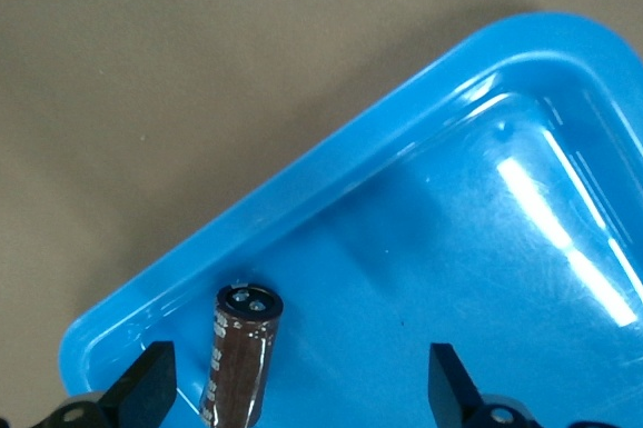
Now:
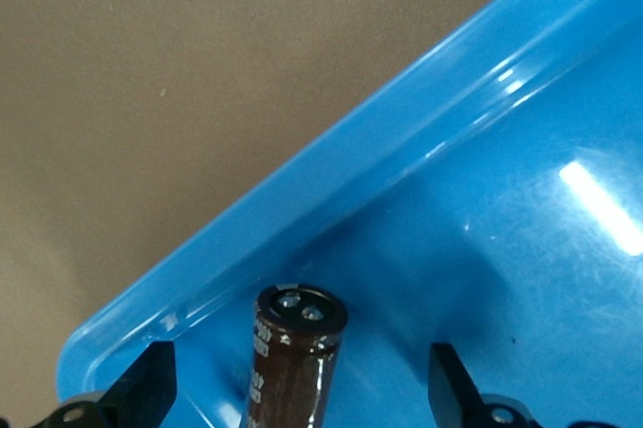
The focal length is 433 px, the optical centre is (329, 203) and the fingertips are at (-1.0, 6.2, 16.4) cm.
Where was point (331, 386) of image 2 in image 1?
[272, 356]
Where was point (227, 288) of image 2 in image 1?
[195, 285]
